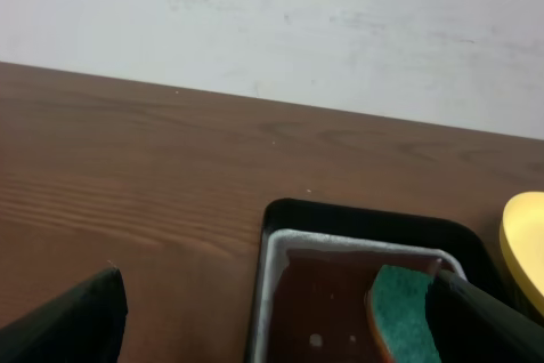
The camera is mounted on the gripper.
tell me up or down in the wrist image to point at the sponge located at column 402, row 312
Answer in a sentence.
The gripper, to aim squarely at the sponge located at column 402, row 312, must move in the image down.

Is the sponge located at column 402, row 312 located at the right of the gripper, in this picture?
yes

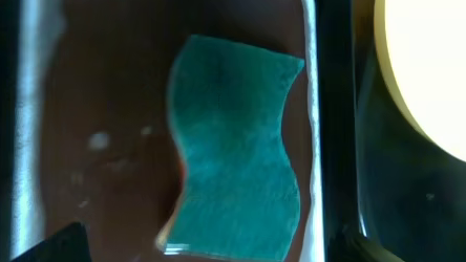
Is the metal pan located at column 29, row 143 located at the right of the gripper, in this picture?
no

